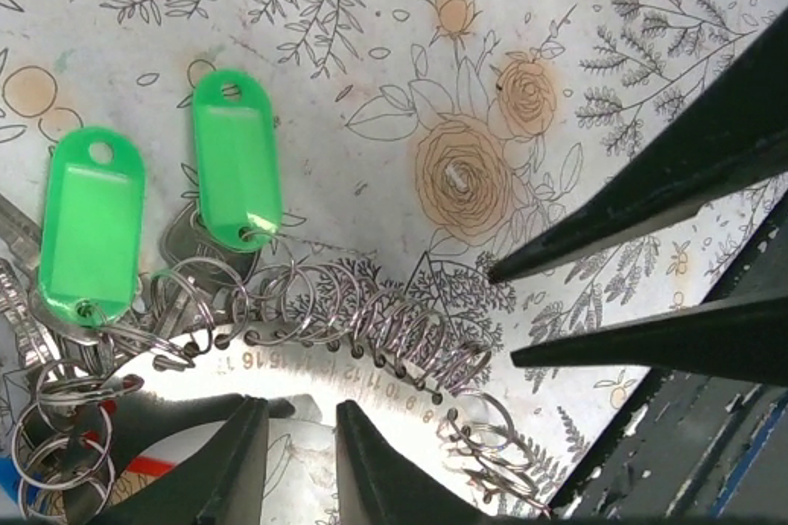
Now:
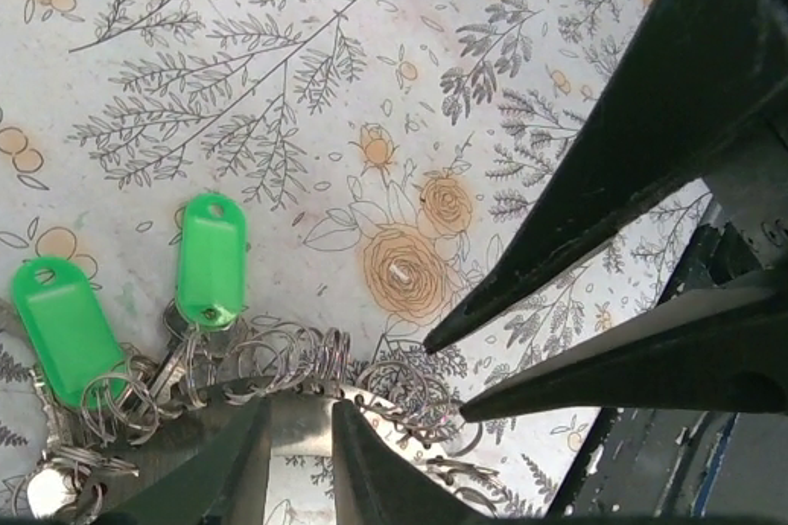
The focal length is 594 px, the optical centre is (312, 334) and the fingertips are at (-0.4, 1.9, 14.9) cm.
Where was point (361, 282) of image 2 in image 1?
[409, 184]
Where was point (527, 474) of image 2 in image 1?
[559, 429]
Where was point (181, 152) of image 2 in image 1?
out of view
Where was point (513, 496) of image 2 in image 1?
[539, 452]
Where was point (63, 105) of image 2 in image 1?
out of view
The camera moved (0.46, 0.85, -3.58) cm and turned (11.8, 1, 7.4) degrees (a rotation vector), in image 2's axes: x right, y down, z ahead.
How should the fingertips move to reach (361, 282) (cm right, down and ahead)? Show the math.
Same point in image 1: (409, 184)
Lens distortion: small
Without the rotation = (409, 184) rotated by (-11.8, -1, -7.4) degrees = (384, 299)
Disparity in x = 384 - 361 = 23 px
Pixels from centre = 384 - 312 = 72 px
Depth = (focal length * move right - pixels from centre * move ahead) / disparity = (594 * 0.46 - 72 * (-3.58)) / 23 = (273.24 - (-257.76)) / 23 = 531 / 23 = 23.1 cm
Right of the camera = (x - centre x) * depth / focal length = (361 - 312) * 23.1 / 594 = 1.9 cm
Down from the camera = (y - centre y) * depth / focal length = (282 - 334) * 23.1 / 594 = -2.0 cm
From the fingertips = (right, down, depth) - fingertips = (1.9, -2.0, 23.1) - (-0.4, 1.9, 14.9) = (2.3, -3.9, 8.2) cm
If I closed now, would that point be between the fingertips? no
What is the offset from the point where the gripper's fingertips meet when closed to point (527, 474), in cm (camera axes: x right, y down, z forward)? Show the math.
Same point in image 1: (559, 429)
Lens distortion: small
Without the rotation = (559, 429) rotated by (-11.8, -1, -7.4) degrees = (578, 525)
Disparity in x = 578 - 527 = 51 px
Pixels from centre = 578 - 312 = 266 px
Depth = (focal length * move right - pixels from centre * move ahead) / disparity = (594 * 0.46 - 266 * (-3.58)) / 51 = (273.24 - (-952.28)) / 51 = 1225.52 / 51 = 24.0 cm
Right of the camera = (x - centre x) * depth / focal length = (527 - 312) * 24.0 / 594 = 8.7 cm
Down from the camera = (y - centre y) * depth / focal length = (474 - 334) * 24.0 / 594 = 5.7 cm
From the fingertips = (right, down, depth) - fingertips = (8.7, 5.7, 24.0) - (-0.4, 1.9, 14.9) = (9.1, 3.8, 9.1) cm
If I closed now, would that point be between the fingertips? no
